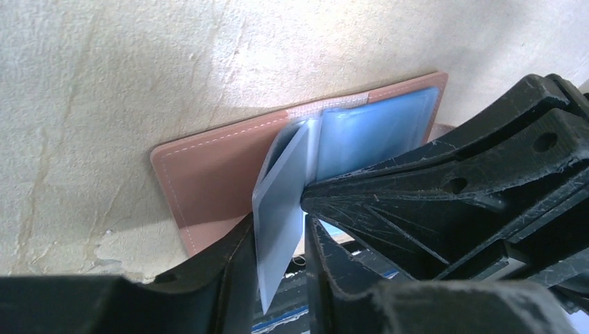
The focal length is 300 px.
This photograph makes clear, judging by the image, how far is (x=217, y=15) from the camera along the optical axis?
0.097 m

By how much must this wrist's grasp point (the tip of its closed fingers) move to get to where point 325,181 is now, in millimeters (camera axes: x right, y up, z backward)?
(22, 18, -15)

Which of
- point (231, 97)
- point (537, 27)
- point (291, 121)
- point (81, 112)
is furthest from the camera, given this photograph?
point (537, 27)

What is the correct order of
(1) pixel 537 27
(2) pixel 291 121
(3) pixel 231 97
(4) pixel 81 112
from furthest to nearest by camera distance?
(1) pixel 537 27
(2) pixel 291 121
(3) pixel 231 97
(4) pixel 81 112

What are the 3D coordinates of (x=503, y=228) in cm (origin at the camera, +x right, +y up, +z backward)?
(8.0, -2.3, -11.5)

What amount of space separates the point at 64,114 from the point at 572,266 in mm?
181

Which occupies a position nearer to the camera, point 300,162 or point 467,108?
point 300,162

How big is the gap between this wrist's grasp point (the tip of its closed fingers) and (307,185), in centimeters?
2.5

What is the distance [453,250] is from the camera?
5.44 inches

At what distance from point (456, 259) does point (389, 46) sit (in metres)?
0.103

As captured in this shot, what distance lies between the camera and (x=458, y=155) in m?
0.132

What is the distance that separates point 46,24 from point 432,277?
0.178 meters

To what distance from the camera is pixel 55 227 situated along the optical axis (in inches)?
4.46

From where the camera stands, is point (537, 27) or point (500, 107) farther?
point (537, 27)

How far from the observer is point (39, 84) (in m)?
0.085

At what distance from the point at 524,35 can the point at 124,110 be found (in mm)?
232

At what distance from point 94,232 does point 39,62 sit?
0.232 feet

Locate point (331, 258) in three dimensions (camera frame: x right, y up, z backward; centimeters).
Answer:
(1.0, -2.6, -8.8)

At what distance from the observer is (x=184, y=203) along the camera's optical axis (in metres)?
0.137

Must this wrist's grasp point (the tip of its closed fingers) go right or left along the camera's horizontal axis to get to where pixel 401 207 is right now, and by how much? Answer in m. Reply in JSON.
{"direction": "right", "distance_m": 0.056}

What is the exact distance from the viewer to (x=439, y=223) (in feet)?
0.454

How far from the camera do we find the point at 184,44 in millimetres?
97

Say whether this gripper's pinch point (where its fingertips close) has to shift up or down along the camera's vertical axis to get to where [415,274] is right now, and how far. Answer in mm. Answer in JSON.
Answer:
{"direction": "down", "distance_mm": 30}

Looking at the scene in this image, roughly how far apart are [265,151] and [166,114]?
0.157 feet

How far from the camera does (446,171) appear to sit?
0.413 ft

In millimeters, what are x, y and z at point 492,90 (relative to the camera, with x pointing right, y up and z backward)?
(140, 57, -213)

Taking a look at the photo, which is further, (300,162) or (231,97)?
(300,162)
